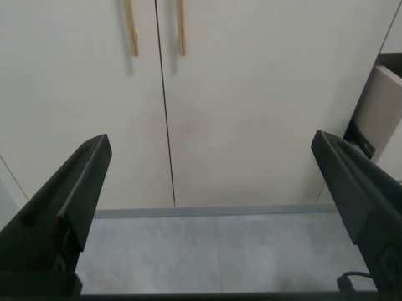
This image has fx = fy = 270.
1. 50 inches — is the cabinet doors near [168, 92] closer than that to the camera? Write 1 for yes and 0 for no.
1
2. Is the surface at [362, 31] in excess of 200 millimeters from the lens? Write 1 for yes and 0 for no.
1
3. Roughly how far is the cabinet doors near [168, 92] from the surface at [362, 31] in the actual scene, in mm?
358 millimeters
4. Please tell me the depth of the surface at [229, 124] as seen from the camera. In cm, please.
58.3 centimeters
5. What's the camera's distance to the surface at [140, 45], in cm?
46.7 centimeters
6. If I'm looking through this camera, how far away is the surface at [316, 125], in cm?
59.9 centimeters
